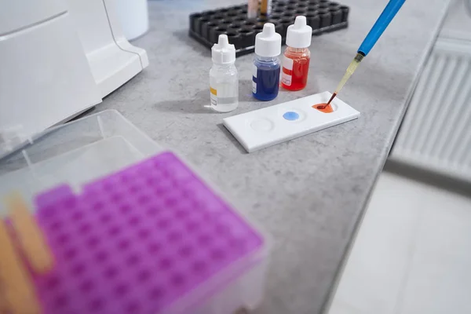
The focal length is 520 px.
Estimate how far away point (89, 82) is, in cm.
40.4
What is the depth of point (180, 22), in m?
0.586
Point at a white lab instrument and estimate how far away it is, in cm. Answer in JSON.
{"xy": [287, 122], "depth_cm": 40.3}
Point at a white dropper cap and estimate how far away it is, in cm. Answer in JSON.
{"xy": [268, 41], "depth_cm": 40.1}
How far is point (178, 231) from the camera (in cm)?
29.7
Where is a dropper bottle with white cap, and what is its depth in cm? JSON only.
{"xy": [224, 77], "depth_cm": 41.5}
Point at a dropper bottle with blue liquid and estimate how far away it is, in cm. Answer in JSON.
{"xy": [266, 63], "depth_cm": 42.0}
